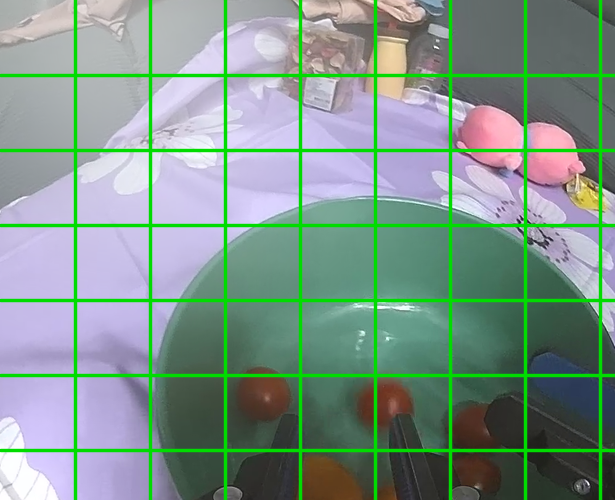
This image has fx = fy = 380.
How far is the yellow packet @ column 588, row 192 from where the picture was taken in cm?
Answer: 46.1
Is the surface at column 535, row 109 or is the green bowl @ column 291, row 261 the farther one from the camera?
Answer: surface at column 535, row 109
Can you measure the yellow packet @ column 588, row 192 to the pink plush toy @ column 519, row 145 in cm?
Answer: 15.3
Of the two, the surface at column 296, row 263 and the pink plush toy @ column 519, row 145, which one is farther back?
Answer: pink plush toy @ column 519, row 145
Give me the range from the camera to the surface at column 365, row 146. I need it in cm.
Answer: 44.9
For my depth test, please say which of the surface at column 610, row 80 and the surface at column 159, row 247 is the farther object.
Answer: surface at column 610, row 80
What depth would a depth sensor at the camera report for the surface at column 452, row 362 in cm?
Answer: 21.4
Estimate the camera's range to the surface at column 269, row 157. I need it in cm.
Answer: 39.2
